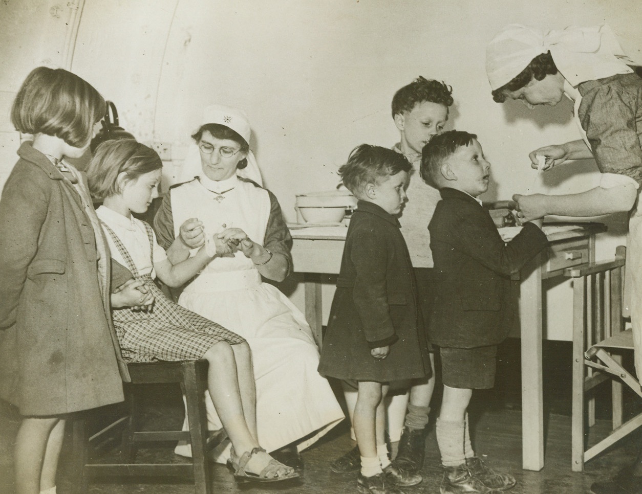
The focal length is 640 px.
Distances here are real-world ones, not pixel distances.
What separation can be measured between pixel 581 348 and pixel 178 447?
1427 mm

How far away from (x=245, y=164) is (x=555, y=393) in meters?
1.59

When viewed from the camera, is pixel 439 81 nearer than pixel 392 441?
No

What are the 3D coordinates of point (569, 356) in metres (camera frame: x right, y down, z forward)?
(1.07, 0.47, 2.75)

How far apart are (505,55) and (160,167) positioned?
3.67ft

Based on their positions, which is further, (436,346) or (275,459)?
(436,346)

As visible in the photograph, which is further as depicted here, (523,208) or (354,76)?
(354,76)

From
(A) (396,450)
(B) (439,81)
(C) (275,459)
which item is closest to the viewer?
(C) (275,459)

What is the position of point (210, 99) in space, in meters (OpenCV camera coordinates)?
(-0.43, -0.58, 2.51)

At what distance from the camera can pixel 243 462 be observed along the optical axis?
1.85 metres

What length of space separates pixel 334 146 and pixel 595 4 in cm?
116

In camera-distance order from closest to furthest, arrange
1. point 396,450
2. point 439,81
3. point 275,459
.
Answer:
point 275,459
point 396,450
point 439,81

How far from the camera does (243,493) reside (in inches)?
77.5

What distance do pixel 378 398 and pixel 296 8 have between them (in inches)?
62.5

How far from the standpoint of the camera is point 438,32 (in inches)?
103

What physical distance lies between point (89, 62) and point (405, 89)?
44.0 inches

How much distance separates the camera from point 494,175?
270 cm

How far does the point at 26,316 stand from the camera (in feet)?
5.59

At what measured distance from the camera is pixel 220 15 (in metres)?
2.50

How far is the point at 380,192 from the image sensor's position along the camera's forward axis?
2.01 meters

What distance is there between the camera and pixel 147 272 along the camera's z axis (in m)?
2.04

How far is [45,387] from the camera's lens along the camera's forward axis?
168 cm

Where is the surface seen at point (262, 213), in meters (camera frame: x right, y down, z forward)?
(-0.21, -0.12, 2.28)
